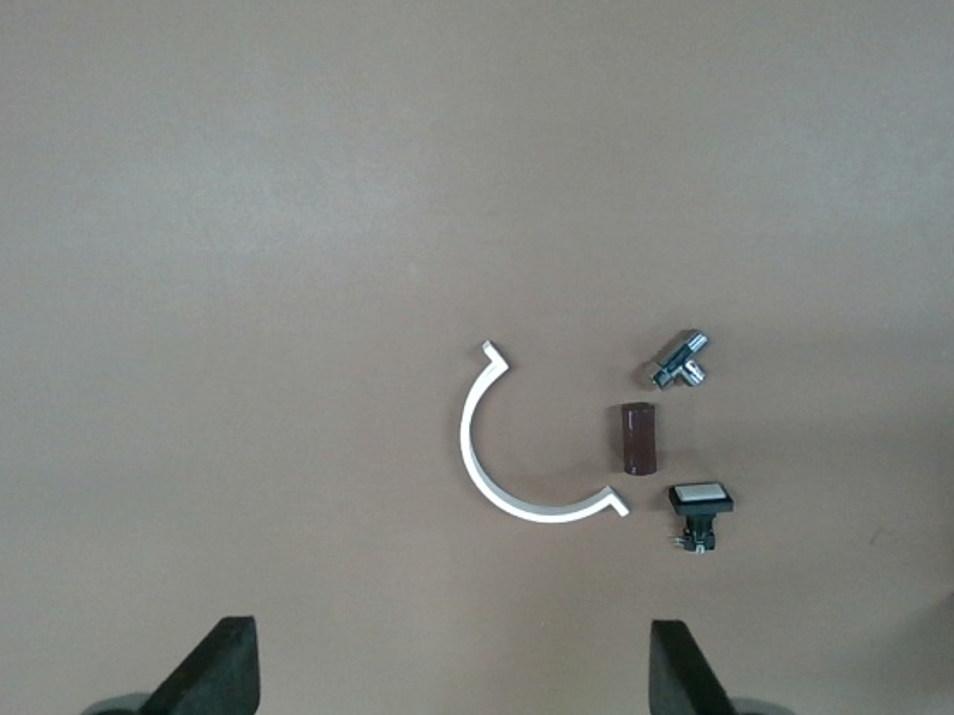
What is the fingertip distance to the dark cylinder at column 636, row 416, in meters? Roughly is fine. The dark cylinder at column 636, row 416 is 0.44 meters away.
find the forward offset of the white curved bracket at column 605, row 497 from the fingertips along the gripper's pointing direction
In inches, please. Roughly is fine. 17 inches.
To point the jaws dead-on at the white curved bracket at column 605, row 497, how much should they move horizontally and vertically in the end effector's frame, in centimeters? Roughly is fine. Move the gripper 11 centimeters to the right and 6 centimeters down.
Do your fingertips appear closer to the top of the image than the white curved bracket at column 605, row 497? No.
